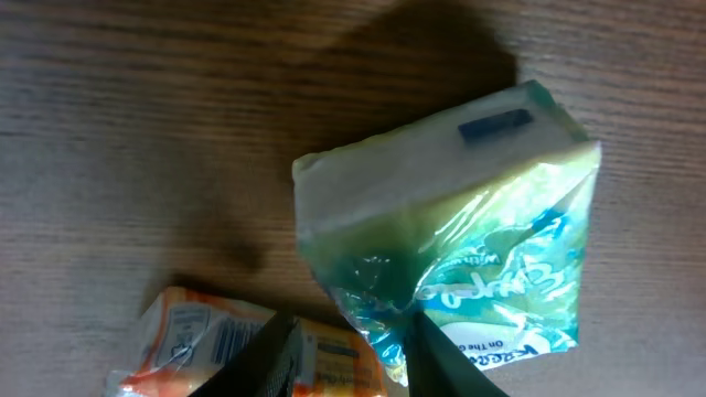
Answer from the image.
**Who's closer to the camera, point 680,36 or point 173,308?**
point 680,36

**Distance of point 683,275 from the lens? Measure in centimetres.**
12.4 centimeters

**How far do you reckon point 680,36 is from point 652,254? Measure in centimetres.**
7.4 centimeters

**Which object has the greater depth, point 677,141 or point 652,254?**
point 652,254

